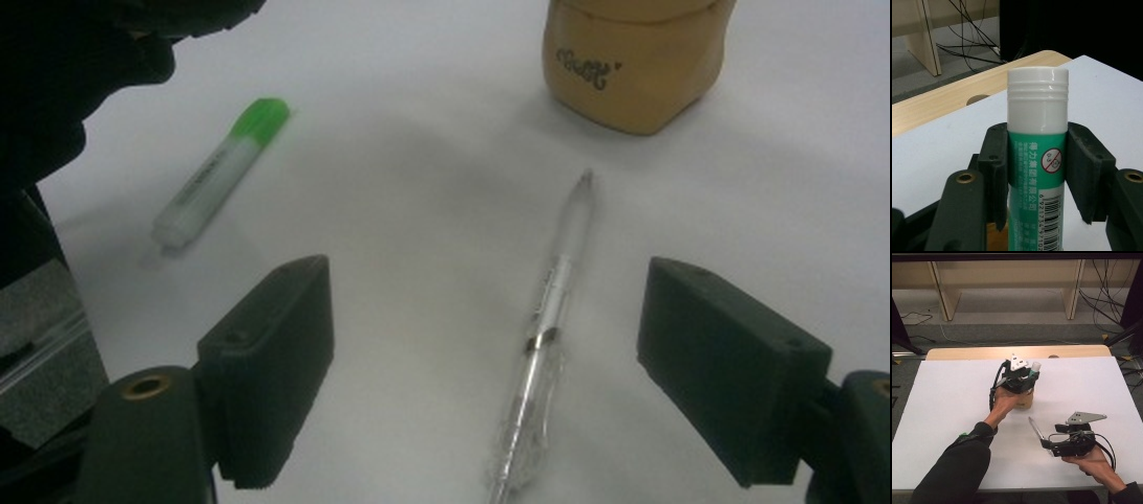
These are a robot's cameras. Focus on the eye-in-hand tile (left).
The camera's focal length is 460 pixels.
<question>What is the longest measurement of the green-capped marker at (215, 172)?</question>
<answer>0.12 m</answer>
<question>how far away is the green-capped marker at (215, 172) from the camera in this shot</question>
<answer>0.27 m</answer>
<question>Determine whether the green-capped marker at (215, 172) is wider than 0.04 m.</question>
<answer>No</answer>
